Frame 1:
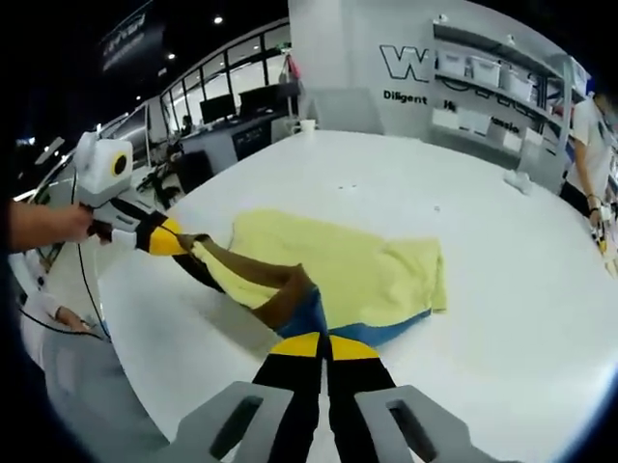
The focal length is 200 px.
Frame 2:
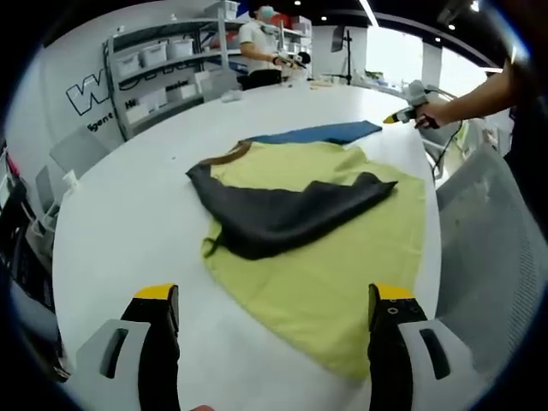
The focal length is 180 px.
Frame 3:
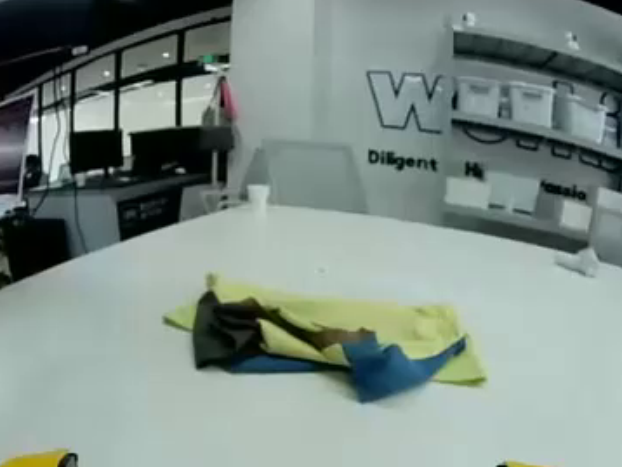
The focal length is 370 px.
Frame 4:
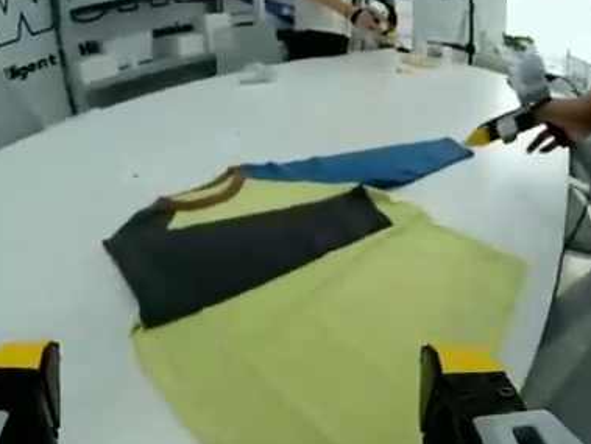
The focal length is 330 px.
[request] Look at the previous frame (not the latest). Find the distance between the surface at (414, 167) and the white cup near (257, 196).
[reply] 184.4 cm.
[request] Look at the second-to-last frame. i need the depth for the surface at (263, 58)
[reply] 262.6 cm.
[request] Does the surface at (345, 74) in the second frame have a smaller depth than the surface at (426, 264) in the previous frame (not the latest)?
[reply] Nope.
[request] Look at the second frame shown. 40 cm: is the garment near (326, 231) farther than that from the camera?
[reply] Nope.
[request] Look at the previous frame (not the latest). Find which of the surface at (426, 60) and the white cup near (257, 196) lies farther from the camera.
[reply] The surface at (426, 60).
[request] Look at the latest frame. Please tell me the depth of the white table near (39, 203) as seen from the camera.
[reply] 44.2 cm.
